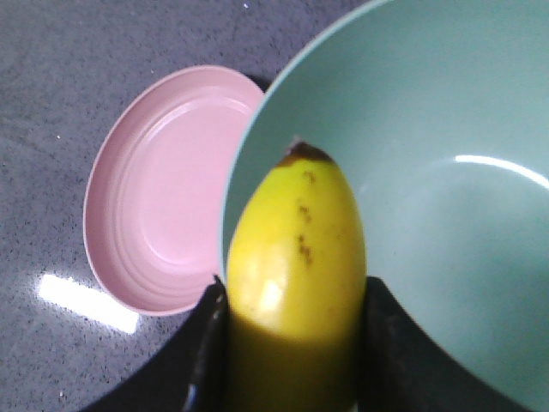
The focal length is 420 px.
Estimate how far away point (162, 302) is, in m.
0.317
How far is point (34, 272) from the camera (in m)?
0.432
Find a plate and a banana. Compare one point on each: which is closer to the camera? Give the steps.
Plate: at (164, 190), depth ≈ 37.2 cm
Banana: at (296, 258), depth ≈ 9.0 cm
Depths: 9.0 < 37.2
Closer to the camera: banana
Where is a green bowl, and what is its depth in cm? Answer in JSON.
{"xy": [429, 172], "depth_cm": 24.5}
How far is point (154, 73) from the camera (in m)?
0.438
